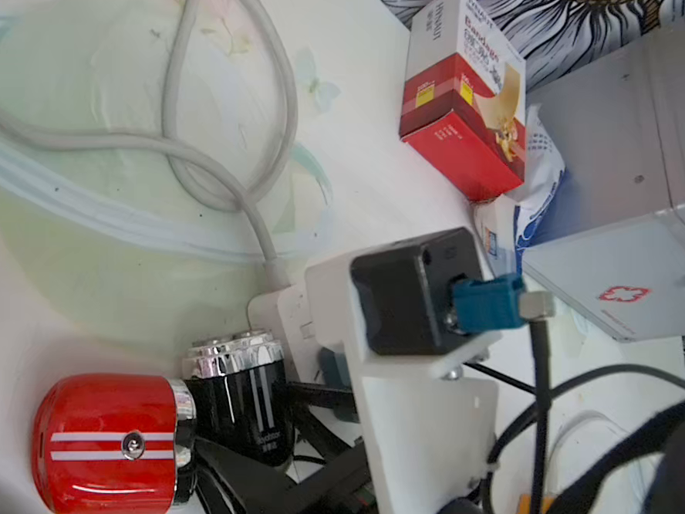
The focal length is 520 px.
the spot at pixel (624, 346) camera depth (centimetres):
72.4
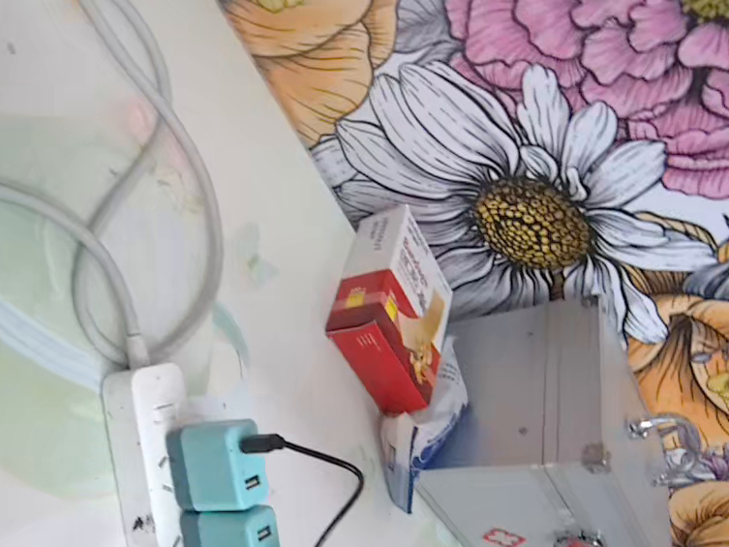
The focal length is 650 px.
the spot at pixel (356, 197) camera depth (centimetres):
63.7
